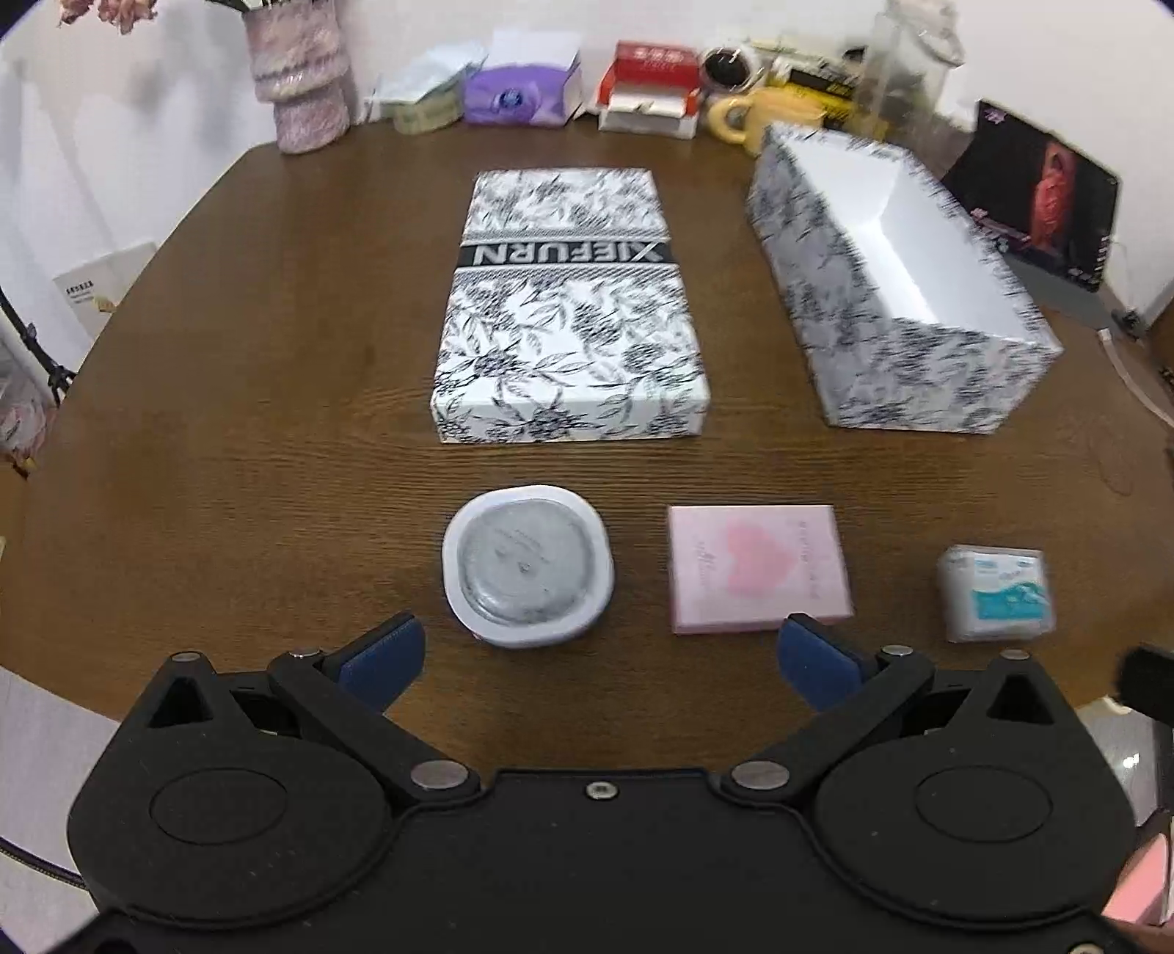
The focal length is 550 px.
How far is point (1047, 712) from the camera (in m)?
0.06
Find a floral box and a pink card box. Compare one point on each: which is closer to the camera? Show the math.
Floral box: at (569, 336), depth ≈ 32.4 cm
Pink card box: at (748, 568), depth ≈ 27.4 cm
Depths: 27.4 < 32.4
Closer: pink card box
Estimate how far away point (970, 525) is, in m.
0.31
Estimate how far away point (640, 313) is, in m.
0.34
